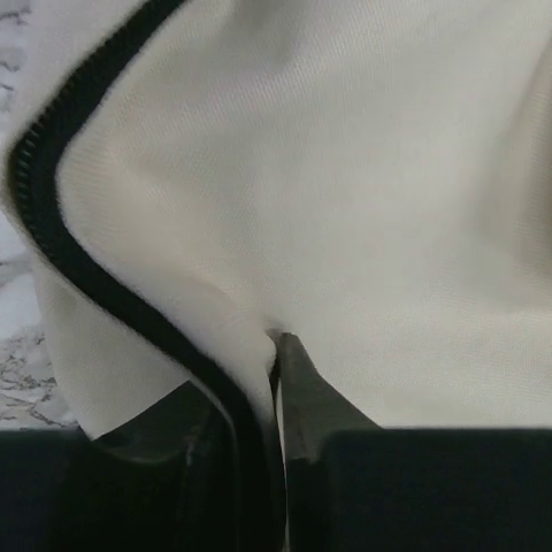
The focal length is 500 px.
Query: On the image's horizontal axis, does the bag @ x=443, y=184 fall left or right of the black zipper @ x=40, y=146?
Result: right
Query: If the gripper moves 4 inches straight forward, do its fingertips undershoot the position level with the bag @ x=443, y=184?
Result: nope
